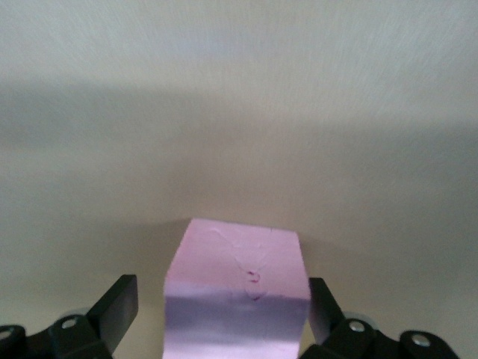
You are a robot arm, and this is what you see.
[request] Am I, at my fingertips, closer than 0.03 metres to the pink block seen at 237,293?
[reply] Nope
